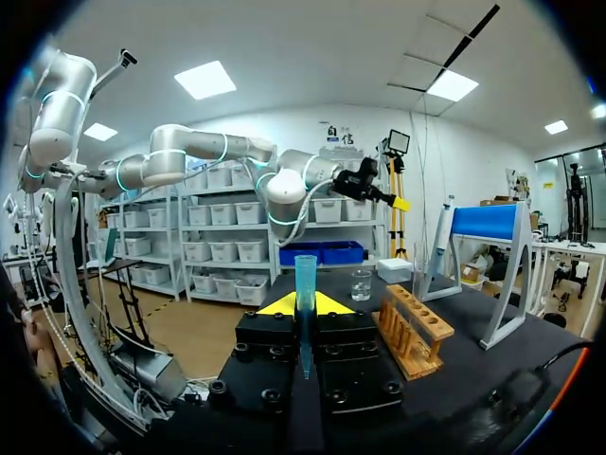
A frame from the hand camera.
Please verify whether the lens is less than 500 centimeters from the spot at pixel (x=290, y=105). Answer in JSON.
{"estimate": true}
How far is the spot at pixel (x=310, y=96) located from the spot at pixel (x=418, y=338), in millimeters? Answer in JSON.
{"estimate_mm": 2787}
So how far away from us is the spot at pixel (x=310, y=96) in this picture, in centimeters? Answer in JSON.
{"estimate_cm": 231.7}
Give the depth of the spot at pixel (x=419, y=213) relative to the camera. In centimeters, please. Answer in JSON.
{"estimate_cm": 247.7}
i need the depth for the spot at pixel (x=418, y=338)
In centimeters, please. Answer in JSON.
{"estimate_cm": 29.4}
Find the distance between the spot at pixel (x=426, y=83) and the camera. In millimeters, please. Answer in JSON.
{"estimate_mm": 1735}
